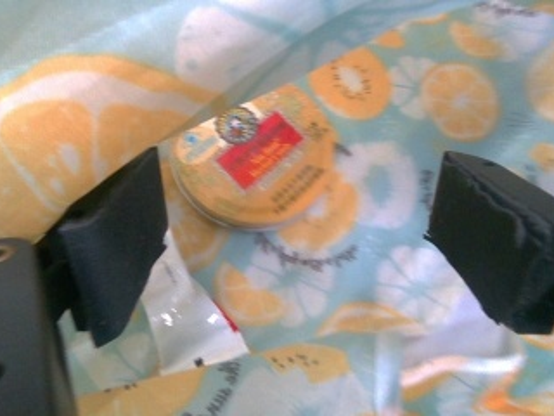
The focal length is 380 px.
the point at (x=340, y=143) distance from the point at (x=182, y=321) (inches) = 4.5
the point at (x=101, y=271) distance from the point at (x=362, y=383) (inches) = 4.8
the point at (x=421, y=212) distance from the point at (x=270, y=212) (inches) = 3.3
